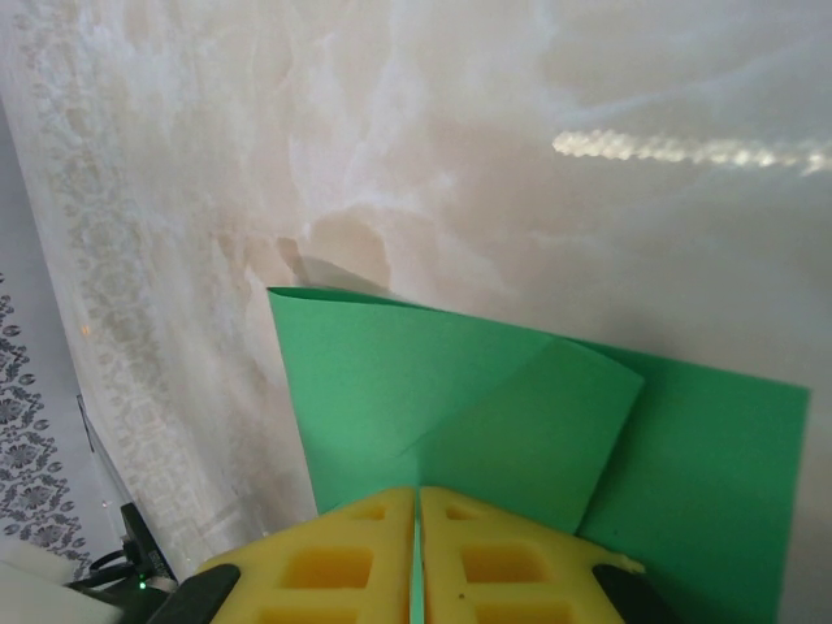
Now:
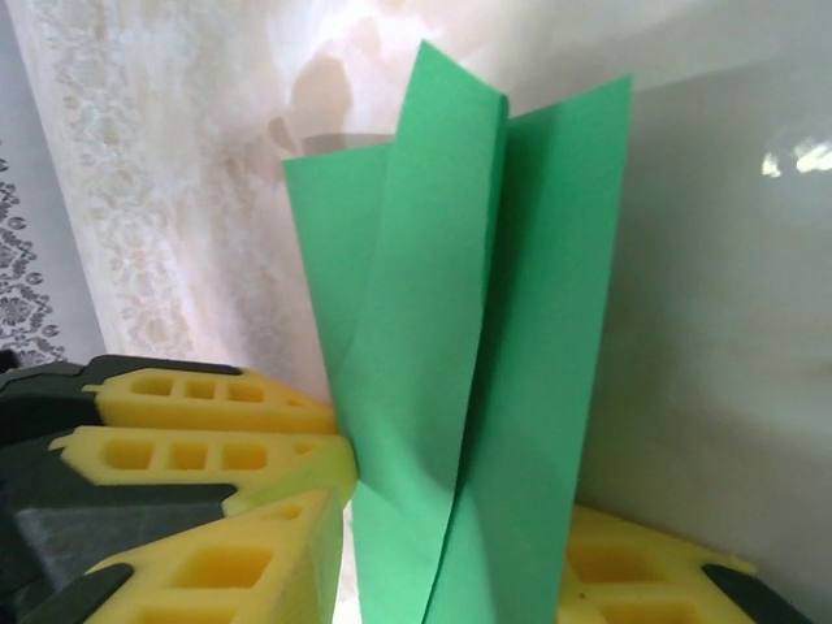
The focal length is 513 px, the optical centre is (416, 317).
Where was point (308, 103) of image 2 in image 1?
[332, 250]
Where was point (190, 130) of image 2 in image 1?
[177, 179]
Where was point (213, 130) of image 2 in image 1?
[207, 199]
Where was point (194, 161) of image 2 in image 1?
[179, 211]
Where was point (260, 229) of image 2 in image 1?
[255, 325]
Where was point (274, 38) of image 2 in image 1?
[297, 160]
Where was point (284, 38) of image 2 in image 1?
[309, 167]
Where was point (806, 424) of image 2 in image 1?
out of view
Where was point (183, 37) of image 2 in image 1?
[178, 83]
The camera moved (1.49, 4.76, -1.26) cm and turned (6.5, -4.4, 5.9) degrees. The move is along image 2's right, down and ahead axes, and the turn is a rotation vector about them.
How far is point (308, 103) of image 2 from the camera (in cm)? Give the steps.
In image 1: (332, 250)
Lens distortion: small
Corrected for the turn = (332, 250) rotated by (-6.5, 4.4, -5.9) degrees = (369, 316)
Shift in y = 316 − 103 = 213 px
Pixels from centre = 316 − 317 = -1 px
Depth = (focal length × move down − pixels from centre × move ahead) ÷ shift = (513 × 4.76 − (-1) × (-1.26)) ÷ 213 = (2441.88 − 1.26) ÷ 213 = 2440.62 ÷ 213 = 11.5 cm
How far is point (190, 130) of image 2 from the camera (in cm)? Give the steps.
In image 1: (177, 179)
Lens distortion: small
Corrected for the turn = (177, 179) rotated by (-6.5, 4.4, -5.9) degrees = (218, 265)
Shift in y = 265 − 130 = 135 px
Pixels from centre = 265 − 317 = -52 px
Depth = (focal length × move down − pixels from centre × move ahead) ÷ shift = (513 × 4.76 − (-52) × (-1.26)) ÷ 135 = (2441.88 − 65.52) ÷ 135 = 2376.36 ÷ 135 = 17.6 cm
